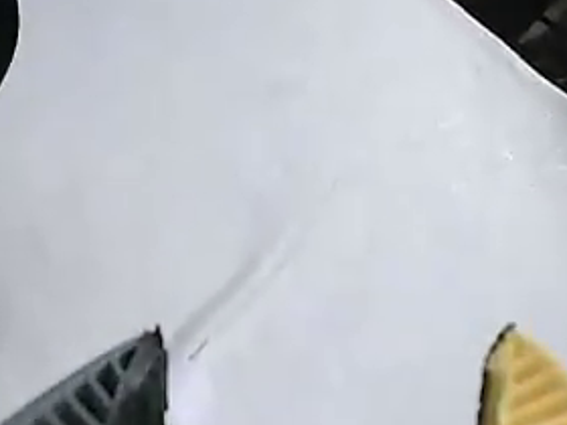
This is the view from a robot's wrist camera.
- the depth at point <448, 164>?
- Roughly 398 mm from the viewpoint.
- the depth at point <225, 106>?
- Roughly 362 mm from the viewpoint.
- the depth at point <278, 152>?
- Roughly 358 mm from the viewpoint.
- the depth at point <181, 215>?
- Roughly 318 mm from the viewpoint.
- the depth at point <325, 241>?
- Roughly 340 mm from the viewpoint.
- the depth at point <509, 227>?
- Roughly 389 mm from the viewpoint.
